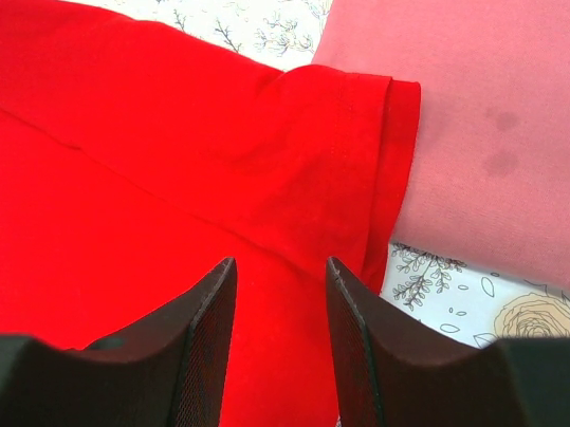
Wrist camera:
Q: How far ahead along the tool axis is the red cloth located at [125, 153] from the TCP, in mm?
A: 116 millimetres
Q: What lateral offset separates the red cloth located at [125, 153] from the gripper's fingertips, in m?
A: 0.099 metres left
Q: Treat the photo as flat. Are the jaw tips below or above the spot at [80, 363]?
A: above
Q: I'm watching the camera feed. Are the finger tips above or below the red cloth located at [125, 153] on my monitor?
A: below
